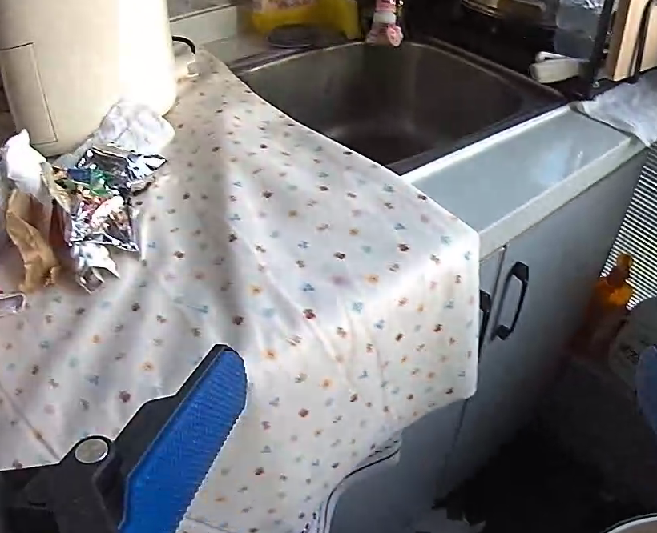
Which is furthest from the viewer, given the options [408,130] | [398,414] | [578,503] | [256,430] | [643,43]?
[578,503]

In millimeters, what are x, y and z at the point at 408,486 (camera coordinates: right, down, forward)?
(114, 363, 746)

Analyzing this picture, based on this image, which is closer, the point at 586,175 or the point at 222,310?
the point at 222,310

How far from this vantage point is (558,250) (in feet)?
1.756

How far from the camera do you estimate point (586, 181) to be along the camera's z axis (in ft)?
1.444

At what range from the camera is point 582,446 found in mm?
1000

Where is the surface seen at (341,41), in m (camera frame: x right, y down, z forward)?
(0.010, -0.335, 0.686)

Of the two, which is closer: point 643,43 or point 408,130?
point 643,43

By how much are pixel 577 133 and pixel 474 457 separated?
702 millimetres

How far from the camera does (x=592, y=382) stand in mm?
882

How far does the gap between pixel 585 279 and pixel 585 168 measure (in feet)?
1.039

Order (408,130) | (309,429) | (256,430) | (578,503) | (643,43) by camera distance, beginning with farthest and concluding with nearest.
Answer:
(578,503) > (408,130) > (643,43) > (309,429) > (256,430)

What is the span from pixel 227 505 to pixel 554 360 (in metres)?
0.736

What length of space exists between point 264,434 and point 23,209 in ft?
0.829

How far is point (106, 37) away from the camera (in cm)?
41.6

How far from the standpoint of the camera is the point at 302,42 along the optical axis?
26.51 inches

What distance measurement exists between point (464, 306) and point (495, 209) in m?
0.085

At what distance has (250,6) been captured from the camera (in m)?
0.718

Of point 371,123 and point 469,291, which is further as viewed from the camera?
point 371,123

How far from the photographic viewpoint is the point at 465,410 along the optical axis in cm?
66.4

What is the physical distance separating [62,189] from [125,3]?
8.14 inches

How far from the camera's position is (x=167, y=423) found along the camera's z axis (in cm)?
8.6

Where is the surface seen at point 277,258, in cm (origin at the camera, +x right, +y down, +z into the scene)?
(-3.6, -0.5, 34.6)
